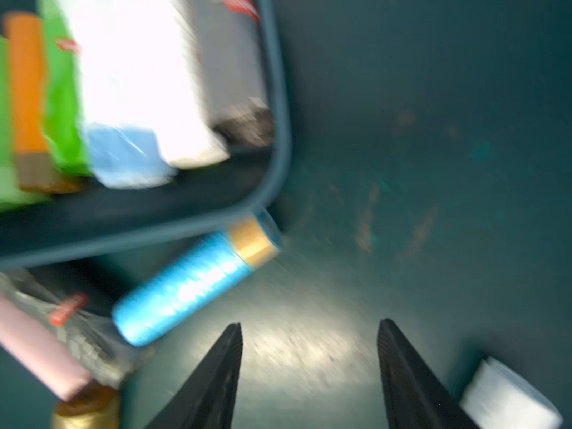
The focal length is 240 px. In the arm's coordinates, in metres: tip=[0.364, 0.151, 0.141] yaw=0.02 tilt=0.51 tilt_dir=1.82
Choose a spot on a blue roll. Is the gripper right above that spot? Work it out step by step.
Blue roll: pixel (227, 255)
Going straight down, the gripper lands at: (322, 270)
Error right in the image ≈ -0.074 m
Error up in the image ≈ 0.017 m
Image right, in the arm's axes = (cos(yaw), sin(yaw)) = (cos(0.02), sin(0.02)) = (1.000, 0.020)
Image up, in the arm's axes = (-sin(yaw), cos(yaw)) = (-0.020, 1.000)
Move = error right · image right + error up · image up = -0.074 · (1.000, 0.020) + 0.017 · (-0.020, 1.000) = (-0.074, 0.016) m
New position = tip + move = (0.364, 0.151) + (-0.074, 0.016) = (0.290, 0.167) m
Length of the move = √((-0.074)² + 0.016²) = 0.076 m
Lined up (within 0.02 m)? 0.076 ≥ 0.02, so no
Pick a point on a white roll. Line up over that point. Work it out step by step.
White roll: pixel (503, 403)
Going straight down, the gripper lands at: (322, 270)
Error right in the image ≈ 0.130 m
Error up in the image ≈ -0.078 m
Image right, in the arm's axes = (cos(yaw), sin(yaw)) = (cos(0.02), sin(0.02)) = (1.000, 0.020)
Image up, in the arm's axes = (-sin(yaw), cos(yaw)) = (-0.020, 1.000)
Move = error right · image right + error up · image up = 0.130 · (1.000, 0.020) + (-0.078) · (-0.020, 1.000) = (0.132, -0.075) m
New position = tip + move = (0.364, 0.151) + (0.132, -0.075) = (0.496, 0.076) m
Length of the move = √(0.132² + (-0.075)²) = 0.152 m
Lined up to begin with (within 0.02 m)? 0.152 ≥ 0.02, so no
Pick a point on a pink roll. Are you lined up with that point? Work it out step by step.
Pink roll: pixel (46, 349)
Going straight down, the gripper lands at: (322, 270)
Error right in the image ≈ -0.249 m
Error up in the image ≈ -0.068 m
Image right, in the arm's axes = (cos(yaw), sin(yaw)) = (cos(0.02), sin(0.02)) = (1.000, 0.020)
Image up, in the arm's axes = (-sin(yaw), cos(yaw)) = (-0.020, 1.000)
Move = error right · image right + error up · image up = -0.249 · (1.000, 0.020) + (-0.068) · (-0.020, 1.000) = (-0.248, -0.073) m
New position = tip + move = (0.364, 0.151) + (-0.248, -0.073) = (0.116, 0.078) m
Length of the move = √((-0.248)² + (-0.073)²) = 0.259 m
Lined up (within 0.02 m)? 0.259 ≥ 0.02, so no
